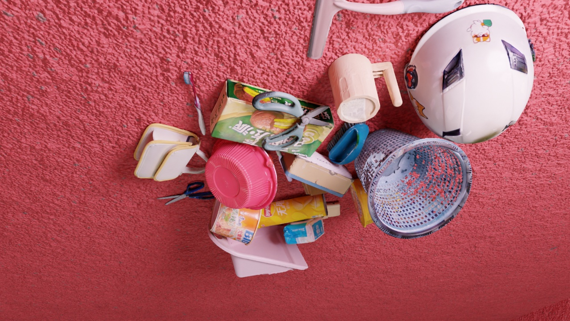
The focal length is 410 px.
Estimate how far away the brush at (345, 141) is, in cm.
94.4
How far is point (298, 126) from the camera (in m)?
0.787
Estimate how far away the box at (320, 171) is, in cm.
98.1
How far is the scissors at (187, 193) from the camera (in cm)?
113.7
